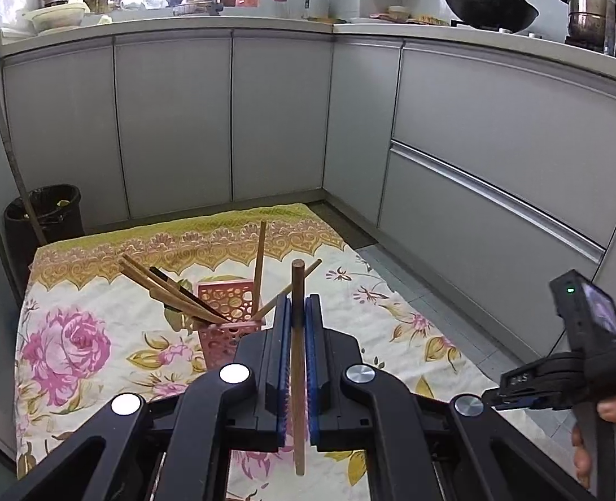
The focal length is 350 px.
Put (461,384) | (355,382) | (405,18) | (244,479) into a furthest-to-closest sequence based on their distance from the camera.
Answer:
(405,18)
(461,384)
(244,479)
(355,382)

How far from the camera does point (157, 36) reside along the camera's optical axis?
2.880 ft

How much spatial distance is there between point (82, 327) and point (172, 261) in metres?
0.207

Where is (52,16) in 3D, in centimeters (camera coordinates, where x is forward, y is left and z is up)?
(77.4, 92.1, 81.2)

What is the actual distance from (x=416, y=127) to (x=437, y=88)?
141 millimetres

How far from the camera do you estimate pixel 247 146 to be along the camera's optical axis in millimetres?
1243

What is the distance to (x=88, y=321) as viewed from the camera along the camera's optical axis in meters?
0.437

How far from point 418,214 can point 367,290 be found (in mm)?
543

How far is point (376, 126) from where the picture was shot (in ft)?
3.599

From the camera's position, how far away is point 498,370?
79.4 centimetres

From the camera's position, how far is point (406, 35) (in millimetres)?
838

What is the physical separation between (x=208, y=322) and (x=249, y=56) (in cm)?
103.6

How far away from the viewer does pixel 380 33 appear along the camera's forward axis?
92.5 cm

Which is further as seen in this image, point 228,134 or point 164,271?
point 228,134

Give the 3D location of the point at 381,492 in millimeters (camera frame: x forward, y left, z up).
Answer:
(51, -13, -44)

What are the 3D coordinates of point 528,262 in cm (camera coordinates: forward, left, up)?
(71.3, -52.5, -4.0)

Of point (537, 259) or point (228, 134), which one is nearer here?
point (537, 259)

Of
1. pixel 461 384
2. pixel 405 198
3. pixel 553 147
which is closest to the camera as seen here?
pixel 461 384

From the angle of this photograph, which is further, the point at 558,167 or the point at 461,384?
the point at 558,167

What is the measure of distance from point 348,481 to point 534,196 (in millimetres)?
692

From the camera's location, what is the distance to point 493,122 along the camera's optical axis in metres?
0.710

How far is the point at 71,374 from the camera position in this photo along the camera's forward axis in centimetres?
35.8

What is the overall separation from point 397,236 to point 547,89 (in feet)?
2.269
